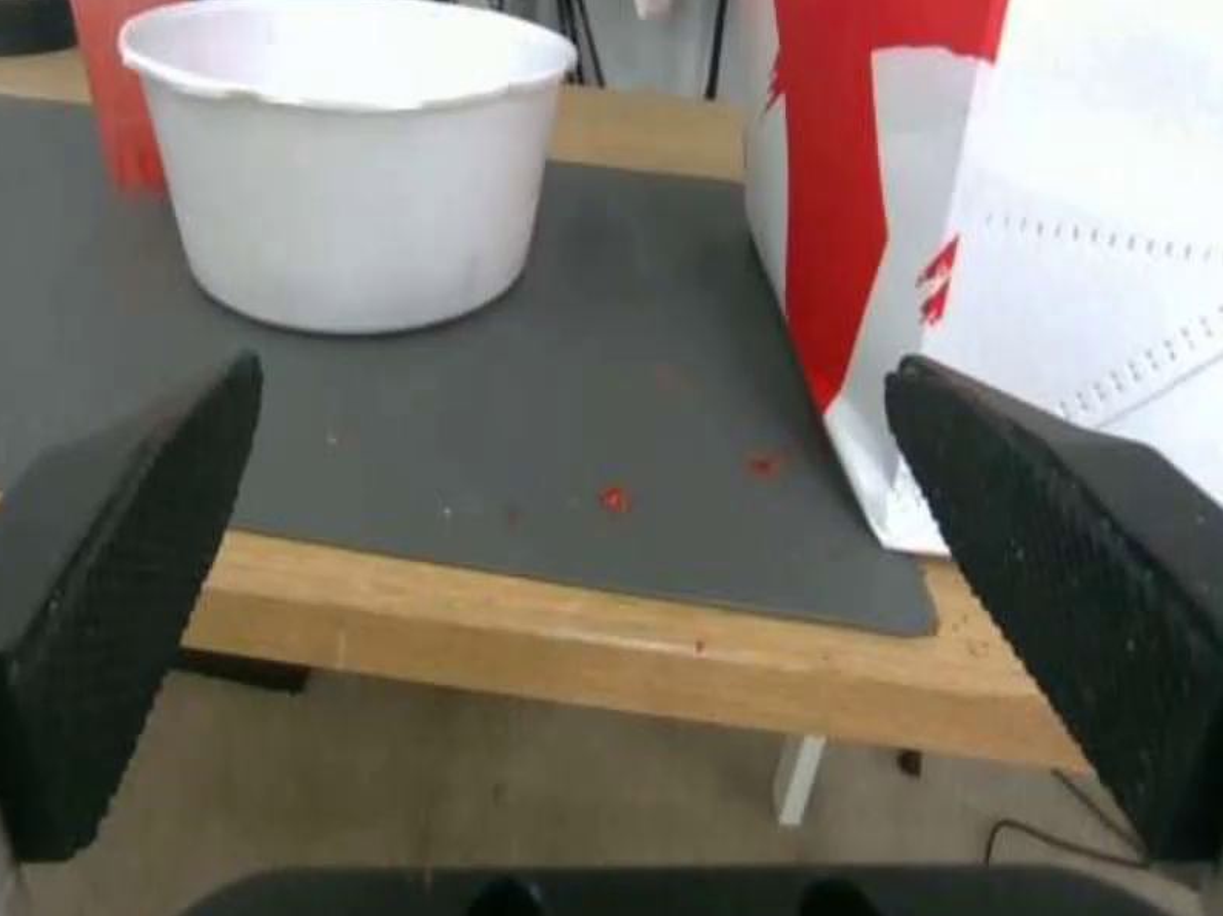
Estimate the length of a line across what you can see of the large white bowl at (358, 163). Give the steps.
Real size ≈ 18.3 cm
Opposite edges: (162, 163), (544, 163)
Size in the image = 544 − 162 = 382 px
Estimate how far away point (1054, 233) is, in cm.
23.3
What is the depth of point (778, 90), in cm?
30.4
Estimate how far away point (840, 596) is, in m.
0.253
